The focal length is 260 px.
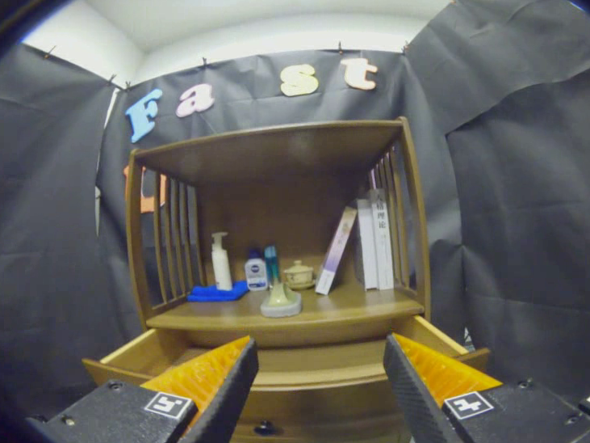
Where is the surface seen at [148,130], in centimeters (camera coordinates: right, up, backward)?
(-83.7, 59.4, -120.9)

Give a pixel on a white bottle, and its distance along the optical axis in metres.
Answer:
[219,262], 0.702 metres

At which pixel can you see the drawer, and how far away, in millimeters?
[290,366], 412 millimeters

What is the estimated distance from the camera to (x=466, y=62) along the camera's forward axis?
68.7 cm

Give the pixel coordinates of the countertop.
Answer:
(354,310)

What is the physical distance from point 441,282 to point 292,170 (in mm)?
830

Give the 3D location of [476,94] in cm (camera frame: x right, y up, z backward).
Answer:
(68.9, 59.5, -70.9)

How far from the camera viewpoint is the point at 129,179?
46.5 cm

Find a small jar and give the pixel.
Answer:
[255,273]

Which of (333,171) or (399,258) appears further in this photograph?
(333,171)

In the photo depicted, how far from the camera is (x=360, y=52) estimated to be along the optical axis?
1.261 metres

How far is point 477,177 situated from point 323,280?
0.769m

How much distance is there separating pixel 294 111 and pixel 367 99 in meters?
0.398

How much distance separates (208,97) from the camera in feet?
4.045

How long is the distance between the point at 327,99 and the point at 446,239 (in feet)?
3.246

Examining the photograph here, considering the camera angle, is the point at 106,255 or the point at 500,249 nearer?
the point at 500,249

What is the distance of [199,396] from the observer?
74 mm

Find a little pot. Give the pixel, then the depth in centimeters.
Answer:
[299,274], 68.8 centimeters

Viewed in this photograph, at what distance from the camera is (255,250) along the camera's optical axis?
757 millimetres

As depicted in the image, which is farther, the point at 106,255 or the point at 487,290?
the point at 106,255

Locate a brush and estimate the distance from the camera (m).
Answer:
[280, 300], 0.469 m

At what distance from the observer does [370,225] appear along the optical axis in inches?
23.55

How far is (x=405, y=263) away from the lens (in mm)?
499
